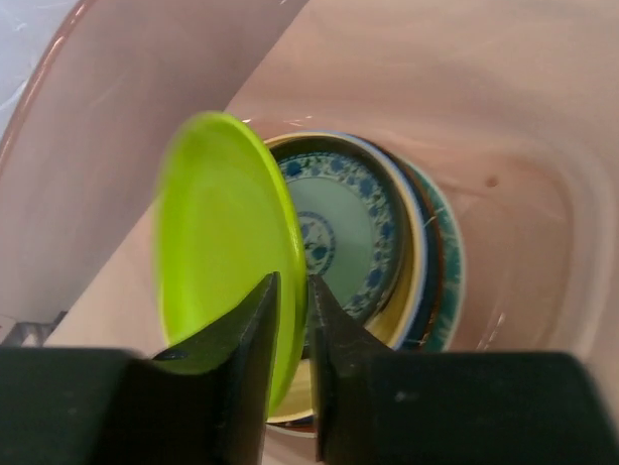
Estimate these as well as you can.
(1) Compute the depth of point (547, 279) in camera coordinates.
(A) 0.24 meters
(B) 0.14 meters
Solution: A
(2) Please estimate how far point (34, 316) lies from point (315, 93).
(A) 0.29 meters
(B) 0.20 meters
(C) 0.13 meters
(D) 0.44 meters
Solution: D
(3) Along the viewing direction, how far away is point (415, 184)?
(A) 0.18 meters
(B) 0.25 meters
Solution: B
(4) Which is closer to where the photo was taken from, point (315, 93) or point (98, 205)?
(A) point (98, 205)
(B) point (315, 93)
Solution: B
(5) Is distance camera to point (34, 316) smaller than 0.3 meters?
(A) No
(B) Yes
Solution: A
